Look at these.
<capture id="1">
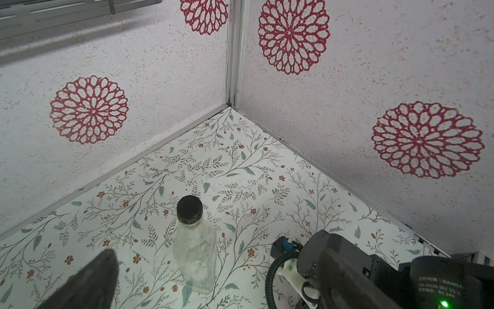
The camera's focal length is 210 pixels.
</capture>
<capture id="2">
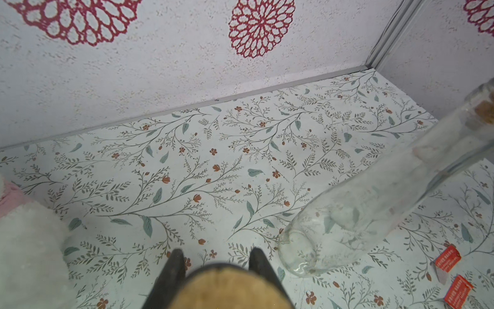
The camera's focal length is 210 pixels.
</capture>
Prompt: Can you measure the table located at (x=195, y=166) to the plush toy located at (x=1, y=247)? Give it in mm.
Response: 288

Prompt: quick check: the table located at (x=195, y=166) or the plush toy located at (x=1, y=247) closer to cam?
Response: plush toy

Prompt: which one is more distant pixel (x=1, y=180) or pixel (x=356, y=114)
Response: pixel (x=356, y=114)

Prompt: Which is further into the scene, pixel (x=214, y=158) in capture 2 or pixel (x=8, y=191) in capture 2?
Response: pixel (x=214, y=158) in capture 2

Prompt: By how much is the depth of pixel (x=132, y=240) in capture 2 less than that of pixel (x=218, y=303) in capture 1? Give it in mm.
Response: 64

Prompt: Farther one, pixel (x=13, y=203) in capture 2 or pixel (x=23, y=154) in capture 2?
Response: pixel (x=23, y=154) in capture 2

